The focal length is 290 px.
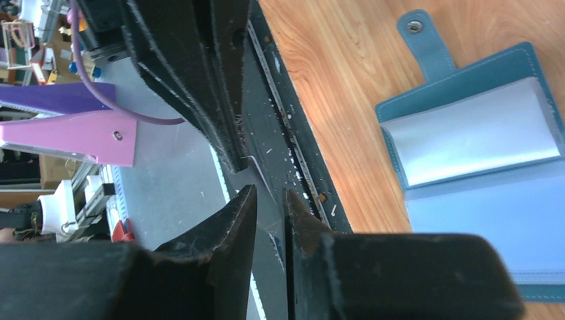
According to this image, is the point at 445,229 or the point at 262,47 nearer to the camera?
the point at 445,229

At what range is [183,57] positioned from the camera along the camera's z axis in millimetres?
115

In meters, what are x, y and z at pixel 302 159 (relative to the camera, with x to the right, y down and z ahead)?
(0.025, 0.001, 0.320)

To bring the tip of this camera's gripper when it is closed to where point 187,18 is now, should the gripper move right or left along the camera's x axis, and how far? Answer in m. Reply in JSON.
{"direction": "left", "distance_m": 0.028}

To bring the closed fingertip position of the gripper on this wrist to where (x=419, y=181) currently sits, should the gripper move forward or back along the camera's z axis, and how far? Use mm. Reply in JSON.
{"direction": "forward", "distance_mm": 68}

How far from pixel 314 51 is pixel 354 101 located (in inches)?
2.87

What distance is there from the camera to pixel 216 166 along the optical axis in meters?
0.402

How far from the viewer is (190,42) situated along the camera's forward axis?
0.368ft

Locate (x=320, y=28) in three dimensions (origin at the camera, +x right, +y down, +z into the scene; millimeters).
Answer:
(41, -133, 290)

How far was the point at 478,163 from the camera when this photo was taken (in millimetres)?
190

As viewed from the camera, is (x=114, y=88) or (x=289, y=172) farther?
(x=114, y=88)

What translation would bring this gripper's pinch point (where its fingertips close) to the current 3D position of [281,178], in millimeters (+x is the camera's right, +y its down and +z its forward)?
(8, 5, 177)

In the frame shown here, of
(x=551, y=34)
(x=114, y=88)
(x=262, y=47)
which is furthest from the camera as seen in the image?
(x=114, y=88)

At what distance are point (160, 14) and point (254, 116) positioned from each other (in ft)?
0.841

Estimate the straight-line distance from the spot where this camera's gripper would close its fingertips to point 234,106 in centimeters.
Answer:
4.7

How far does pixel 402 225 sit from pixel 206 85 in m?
0.194

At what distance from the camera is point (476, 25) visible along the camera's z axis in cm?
20.2

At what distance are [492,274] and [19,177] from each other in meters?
4.783

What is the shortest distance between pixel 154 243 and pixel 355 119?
446 mm

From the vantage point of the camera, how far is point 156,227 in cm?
52.4

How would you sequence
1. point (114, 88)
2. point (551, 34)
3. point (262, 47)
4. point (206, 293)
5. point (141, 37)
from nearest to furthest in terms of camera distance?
point (206, 293), point (141, 37), point (551, 34), point (262, 47), point (114, 88)

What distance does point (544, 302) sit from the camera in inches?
6.80

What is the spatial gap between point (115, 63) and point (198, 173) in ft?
1.367

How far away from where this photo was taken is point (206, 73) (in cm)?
12.5

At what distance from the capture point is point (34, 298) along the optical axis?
3.0cm

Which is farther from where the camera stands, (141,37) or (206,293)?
(141,37)

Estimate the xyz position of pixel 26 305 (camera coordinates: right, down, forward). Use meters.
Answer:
(-0.026, 0.015, 0.030)
